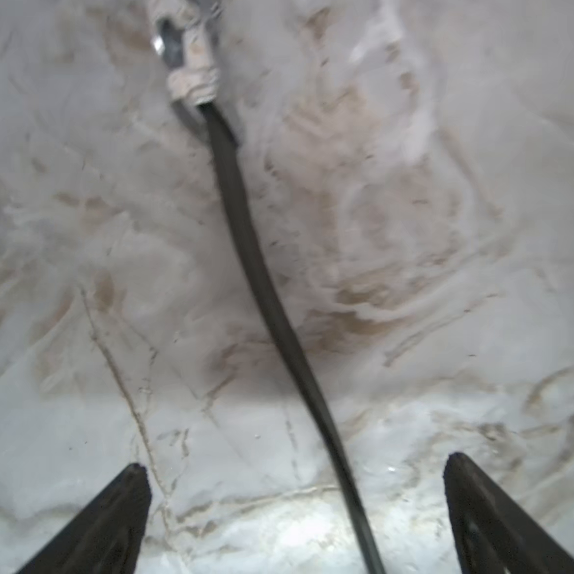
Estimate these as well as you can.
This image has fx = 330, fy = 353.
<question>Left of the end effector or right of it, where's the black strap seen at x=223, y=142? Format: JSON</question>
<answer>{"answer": "left"}</answer>
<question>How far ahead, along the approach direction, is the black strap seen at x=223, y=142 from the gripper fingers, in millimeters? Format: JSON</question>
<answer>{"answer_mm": 89}</answer>
